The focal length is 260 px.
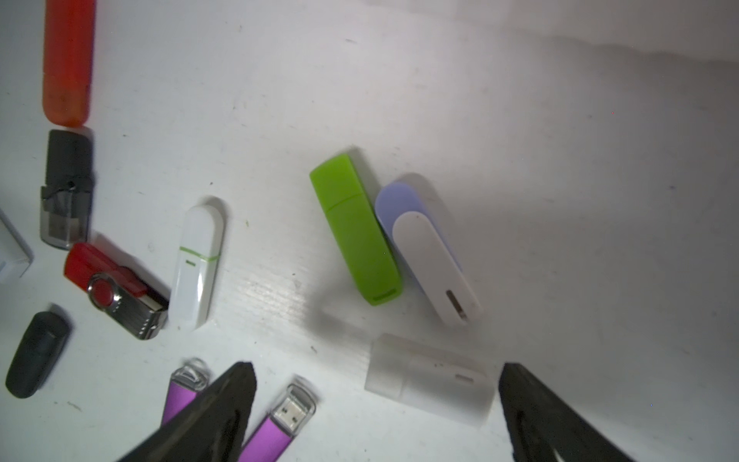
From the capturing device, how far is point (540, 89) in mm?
94

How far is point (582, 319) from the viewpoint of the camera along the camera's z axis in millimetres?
102

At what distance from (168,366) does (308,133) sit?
0.436 ft

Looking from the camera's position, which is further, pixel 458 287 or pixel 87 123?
pixel 87 123

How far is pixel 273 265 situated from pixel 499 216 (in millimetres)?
99

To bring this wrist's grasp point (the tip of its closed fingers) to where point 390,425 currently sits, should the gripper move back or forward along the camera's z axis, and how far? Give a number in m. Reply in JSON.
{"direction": "forward", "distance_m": 0.025}

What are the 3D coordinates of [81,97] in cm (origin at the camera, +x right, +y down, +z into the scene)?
(-13.2, -5.7, 11.9)

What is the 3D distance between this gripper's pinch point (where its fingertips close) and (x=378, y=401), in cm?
3.4

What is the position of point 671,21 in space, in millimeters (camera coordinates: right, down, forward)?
(102, -65, 86)

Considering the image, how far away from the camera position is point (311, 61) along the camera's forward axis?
104 mm

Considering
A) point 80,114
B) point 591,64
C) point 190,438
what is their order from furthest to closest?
1. point 80,114
2. point 591,64
3. point 190,438

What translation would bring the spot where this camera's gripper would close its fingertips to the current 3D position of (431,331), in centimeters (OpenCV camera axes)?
(2.7, -1.0, 1.7)

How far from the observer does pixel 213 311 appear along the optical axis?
127mm

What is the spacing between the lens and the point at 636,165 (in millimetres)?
93

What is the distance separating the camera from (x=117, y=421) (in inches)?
5.62

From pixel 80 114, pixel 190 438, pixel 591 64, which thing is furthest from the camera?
pixel 80 114

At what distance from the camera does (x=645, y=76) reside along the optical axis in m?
0.089

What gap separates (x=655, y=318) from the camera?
9.8 centimetres

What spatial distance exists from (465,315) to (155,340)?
0.502 feet

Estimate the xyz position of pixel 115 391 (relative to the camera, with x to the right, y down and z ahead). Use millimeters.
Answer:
(-138, 82, 141)

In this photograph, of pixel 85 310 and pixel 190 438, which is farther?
pixel 85 310

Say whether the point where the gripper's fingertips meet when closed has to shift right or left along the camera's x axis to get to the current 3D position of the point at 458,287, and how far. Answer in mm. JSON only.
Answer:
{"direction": "right", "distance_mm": 34}

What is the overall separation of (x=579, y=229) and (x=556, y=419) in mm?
64

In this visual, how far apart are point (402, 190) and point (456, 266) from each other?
34 mm

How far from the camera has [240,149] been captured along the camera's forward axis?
0.114m

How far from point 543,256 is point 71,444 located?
0.875ft

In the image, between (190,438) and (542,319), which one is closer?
(190,438)
